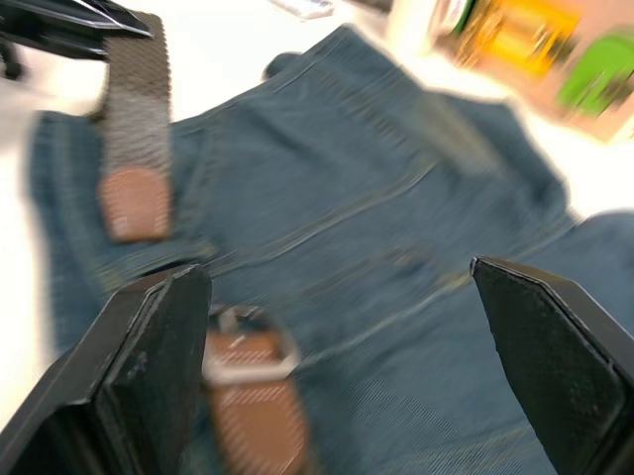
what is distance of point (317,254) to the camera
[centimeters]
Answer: 22.3 cm.
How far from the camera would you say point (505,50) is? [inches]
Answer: 19.4 in.
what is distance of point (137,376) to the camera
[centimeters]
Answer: 6.0 cm.
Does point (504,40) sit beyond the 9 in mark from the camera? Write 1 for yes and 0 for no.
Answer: 1
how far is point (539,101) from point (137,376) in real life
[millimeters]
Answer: 528 mm.
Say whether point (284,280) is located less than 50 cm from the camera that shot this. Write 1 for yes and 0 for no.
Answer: 1
